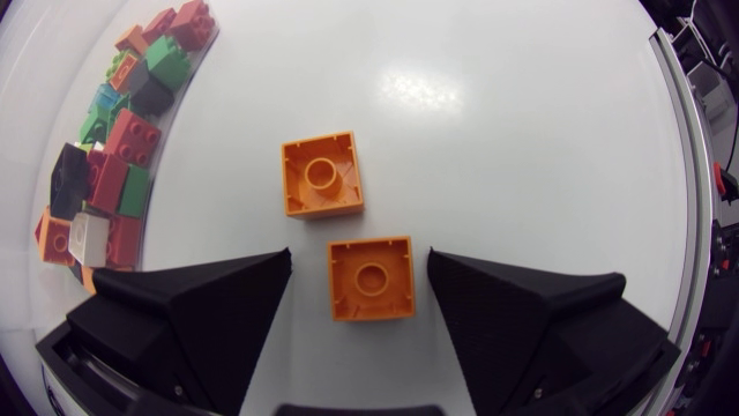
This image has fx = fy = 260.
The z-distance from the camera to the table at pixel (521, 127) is 124 millimeters.
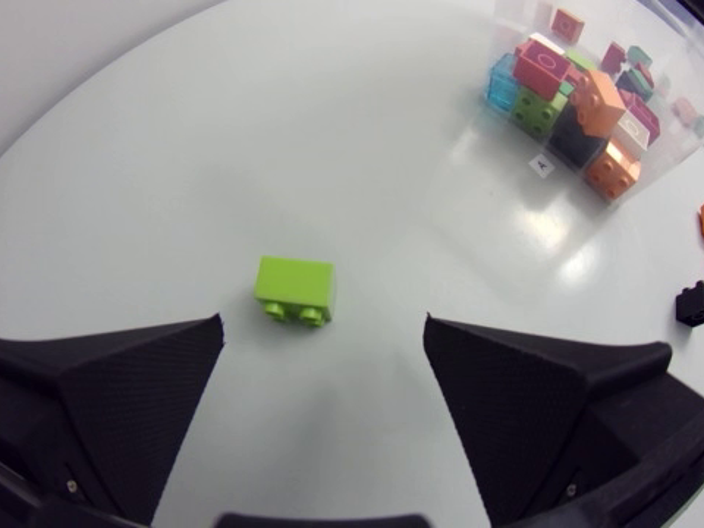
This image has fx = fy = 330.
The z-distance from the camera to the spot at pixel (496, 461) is 70 millimeters.
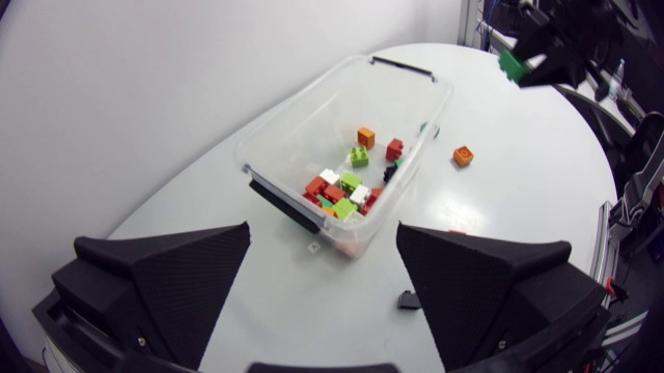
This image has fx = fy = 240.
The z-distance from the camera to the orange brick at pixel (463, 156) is 403 millimeters.
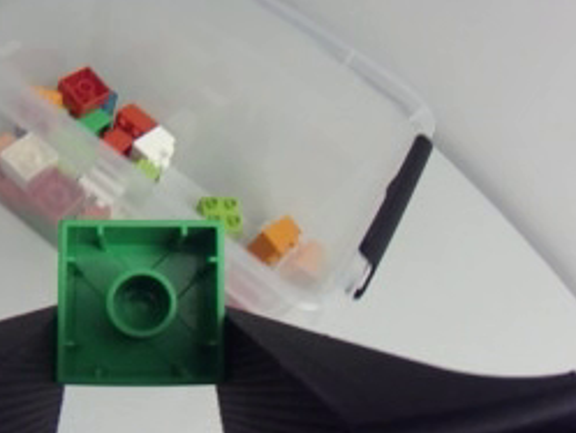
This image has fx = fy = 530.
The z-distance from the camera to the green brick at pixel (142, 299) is 99 millimeters.
